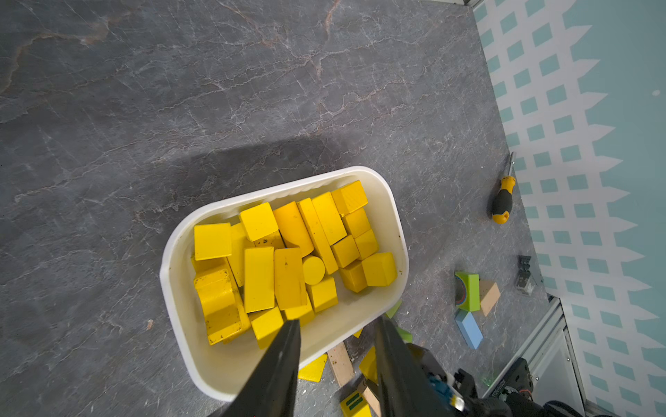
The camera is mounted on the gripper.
For this photo, is the yellow rectangular block at (260,278) or the plain tan wooden plank at (338,358) closer to the camera?
Answer:
The yellow rectangular block.
Would a 1 cm slot accommodate the yellow rectangular block at (260,278) widthwise?
Answer:
No.
camera to the white plastic tub distance pls
Report lengths in cm.
Answer:
Roughly 22 cm.
I want to know how far the screwdriver is from the camera. Report lengths in cm.
Answer:
Roughly 48 cm.
how far is it the yellow rectangular block at (260,278) to the screwdriver at (503,203)
Report lengths in cm.
Answer:
Roughly 49 cm.
